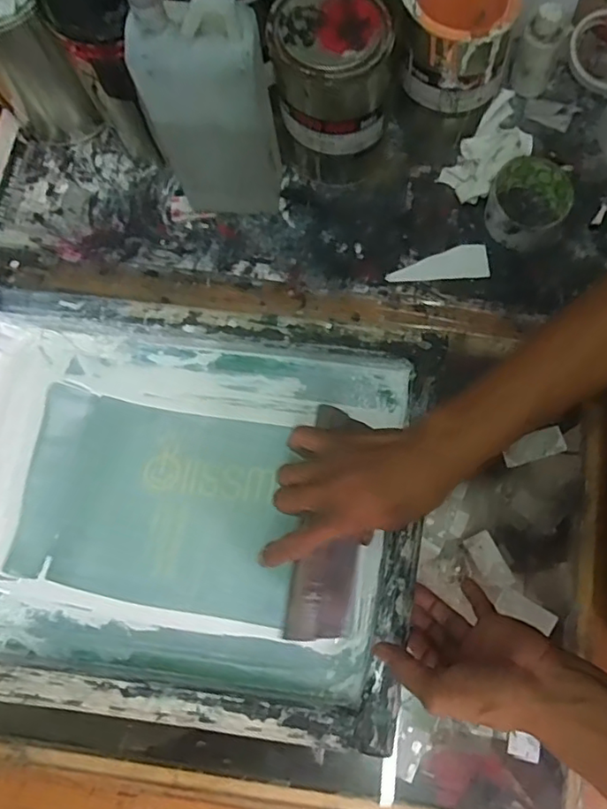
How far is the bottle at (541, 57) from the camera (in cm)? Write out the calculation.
Edge pixels: (552, 2), (523, 98)
Actual size ≈ 10.5 cm
Size in the image = √((552 - 523)² + (98 - 2)²) = 100 px
Focal length ≈ 580 px
Distance = focal length · actual size / size in the image = 580 · 10.5 / 100 = 60.9 cm
